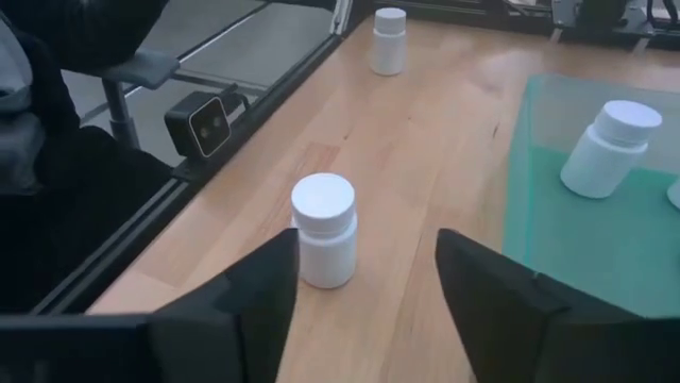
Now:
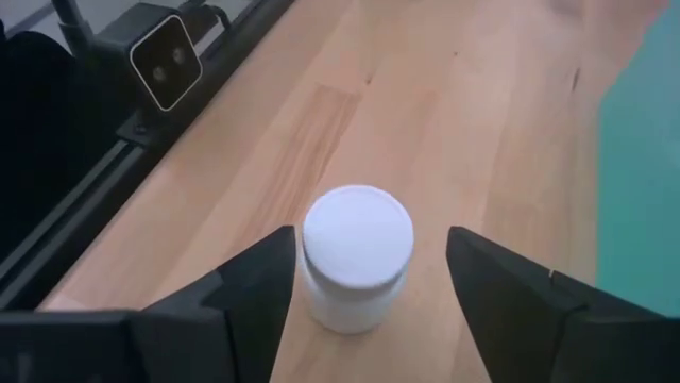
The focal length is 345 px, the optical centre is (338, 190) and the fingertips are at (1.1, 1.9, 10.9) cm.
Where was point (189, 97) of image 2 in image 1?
[220, 150]
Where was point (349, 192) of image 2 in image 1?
[318, 177]
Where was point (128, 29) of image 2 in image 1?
[188, 105]
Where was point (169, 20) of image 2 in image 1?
[213, 100]
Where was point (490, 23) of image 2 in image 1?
[435, 98]
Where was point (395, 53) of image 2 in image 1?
[366, 119]
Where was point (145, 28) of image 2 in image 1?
[199, 104]
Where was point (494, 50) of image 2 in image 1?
[437, 115]
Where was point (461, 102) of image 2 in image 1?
[411, 149]
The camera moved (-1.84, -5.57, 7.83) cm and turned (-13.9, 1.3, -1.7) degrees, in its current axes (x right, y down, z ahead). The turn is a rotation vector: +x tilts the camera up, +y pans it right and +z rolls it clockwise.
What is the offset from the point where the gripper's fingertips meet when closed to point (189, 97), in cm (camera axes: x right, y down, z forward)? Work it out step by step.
Match in image 1: (220, 150)
Lens distortion: small
Corrected for the turn = (220, 150) rotated by (13.9, -1.3, 1.7) degrees = (206, 56)
Shift in y = 56 - 97 = -41 px
Pixels from centre = 56 - 190 = -134 px
Depth = (focal length · move down - pixels from centre · move ahead) / shift = (345 · (-5.57) - (-134) · 7.83) / (-41) = (-1921.65 - (-1049.22)) / (-41) = -872.43 / (-41) = 21.3 cm
Right of the camera = (x - centre x) · depth / focal length = (189 - 338) · 21.3 / 345 = -9.2 cm
Down from the camera = (y - centre y) · depth / focal length = (97 - 190) · 21.3 / 345 = -5.7 cm
From the fingertips = (right, down, depth) - fingertips = (-9.2, -5.7, 21.3) - (1.1, 1.9, 10.9) = (-10.3, -7.6, 10.4) cm
Is that point where the fingertips would close? no
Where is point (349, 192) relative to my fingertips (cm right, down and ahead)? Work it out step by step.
Match in image 1: (318, 177)
Lens distortion: small
Corrected for the turn = (318, 177) rotated by (13.9, -1.3, 1.7) degrees = (311, 90)
Shift in y = 90 - 192 = -102 px
Pixels from centre = 90 - 190 = -100 px
Depth = (focal length · move down - pixels from centre · move ahead) / shift = (345 · (-5.57) - (-100) · 7.83) / (-102) = (-1921.65 - (-783)) / (-102) = -1138.65 / (-102) = 11.2 cm
Right of the camera = (x - centre x) · depth / focal length = (349 - 338) · 11.2 / 345 = 0.4 cm
Down from the camera = (y - centre y) · depth / focal length = (192 - 190) · 11.2 / 345 = 0.1 cm
From the fingertips = (right, down, depth) - fingertips = (0.4, 0.1, 11.2) - (1.1, 1.9, 10.9) = (-0.7, -1.8, 0.3) cm
Is that point where the fingertips would close? maybe
